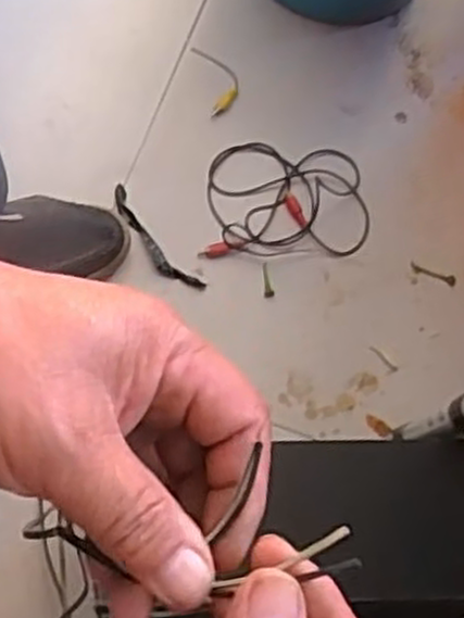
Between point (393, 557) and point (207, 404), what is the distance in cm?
40.5

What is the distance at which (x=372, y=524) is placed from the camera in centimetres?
62.1

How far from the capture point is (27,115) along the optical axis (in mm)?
809

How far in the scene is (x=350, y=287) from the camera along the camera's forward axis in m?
0.794

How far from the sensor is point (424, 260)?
810 millimetres

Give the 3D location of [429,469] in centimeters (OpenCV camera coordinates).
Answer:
(14.2, 11.4, 63.2)

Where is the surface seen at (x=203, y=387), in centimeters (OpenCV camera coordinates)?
(-0.9, 2.3, 25.6)

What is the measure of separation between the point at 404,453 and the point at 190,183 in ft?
1.085

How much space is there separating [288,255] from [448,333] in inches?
6.42

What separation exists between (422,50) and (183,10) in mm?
269

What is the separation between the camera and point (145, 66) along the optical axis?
83.8 cm

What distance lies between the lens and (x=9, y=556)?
2.215 feet

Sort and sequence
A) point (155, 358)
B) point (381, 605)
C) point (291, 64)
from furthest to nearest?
point (291, 64) > point (381, 605) > point (155, 358)

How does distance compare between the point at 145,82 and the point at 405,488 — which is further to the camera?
the point at 145,82

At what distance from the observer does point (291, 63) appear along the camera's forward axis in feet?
2.853

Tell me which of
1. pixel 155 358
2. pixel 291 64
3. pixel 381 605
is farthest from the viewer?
pixel 291 64

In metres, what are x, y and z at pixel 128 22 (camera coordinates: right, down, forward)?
(-0.114, -0.319, 0.855)

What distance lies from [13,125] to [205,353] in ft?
2.043

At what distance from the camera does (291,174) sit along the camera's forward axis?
815 mm

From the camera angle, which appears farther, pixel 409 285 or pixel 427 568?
pixel 409 285

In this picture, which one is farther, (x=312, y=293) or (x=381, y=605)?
(x=312, y=293)

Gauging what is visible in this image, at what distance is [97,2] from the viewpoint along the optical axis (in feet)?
2.811
